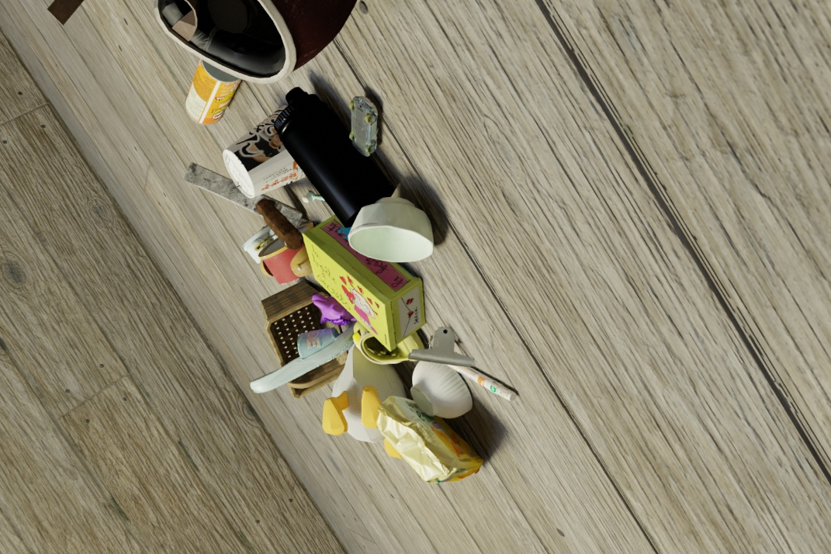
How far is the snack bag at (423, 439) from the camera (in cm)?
122.2
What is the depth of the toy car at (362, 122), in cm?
93.6
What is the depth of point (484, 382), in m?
1.079
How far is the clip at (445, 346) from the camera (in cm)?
108.7
